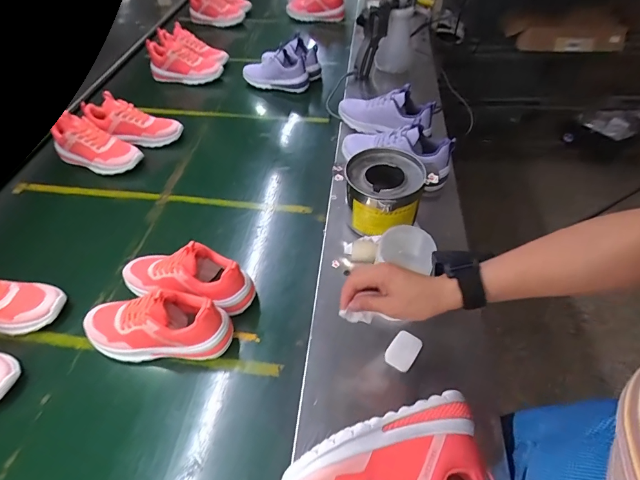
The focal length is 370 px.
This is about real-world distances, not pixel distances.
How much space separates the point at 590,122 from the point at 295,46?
149.7cm

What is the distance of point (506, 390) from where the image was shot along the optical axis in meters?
1.25

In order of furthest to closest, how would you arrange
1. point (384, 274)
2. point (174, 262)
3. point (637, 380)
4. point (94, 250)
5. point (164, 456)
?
point (94, 250)
point (174, 262)
point (164, 456)
point (384, 274)
point (637, 380)

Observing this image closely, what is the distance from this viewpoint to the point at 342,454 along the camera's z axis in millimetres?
387

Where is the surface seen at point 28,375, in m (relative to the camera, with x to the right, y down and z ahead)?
(-0.450, 0.208, 0.566)

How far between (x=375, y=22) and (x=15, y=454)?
1.14 meters

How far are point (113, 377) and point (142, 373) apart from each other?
4.4 cm

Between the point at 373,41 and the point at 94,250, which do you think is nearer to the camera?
the point at 94,250

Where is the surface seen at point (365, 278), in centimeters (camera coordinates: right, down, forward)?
(5.1, 4.3, 41.1)

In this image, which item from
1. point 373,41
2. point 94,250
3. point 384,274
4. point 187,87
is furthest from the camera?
point 187,87

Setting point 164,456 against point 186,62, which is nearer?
point 164,456

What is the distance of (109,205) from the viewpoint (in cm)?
82.3

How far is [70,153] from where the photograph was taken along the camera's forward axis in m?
0.87

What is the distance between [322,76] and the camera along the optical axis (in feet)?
3.84

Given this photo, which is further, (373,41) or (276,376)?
(373,41)

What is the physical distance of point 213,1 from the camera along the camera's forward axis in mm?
1401

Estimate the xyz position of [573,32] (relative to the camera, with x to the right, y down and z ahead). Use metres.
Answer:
(0.952, -0.778, 1.376)

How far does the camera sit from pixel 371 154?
0.70 metres

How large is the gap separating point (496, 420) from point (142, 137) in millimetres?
1386

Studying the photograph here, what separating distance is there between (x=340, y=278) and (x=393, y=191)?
0.571ft

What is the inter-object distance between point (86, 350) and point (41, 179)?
51.8 cm

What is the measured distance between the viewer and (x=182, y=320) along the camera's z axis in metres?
0.58

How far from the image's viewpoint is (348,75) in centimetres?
114.2
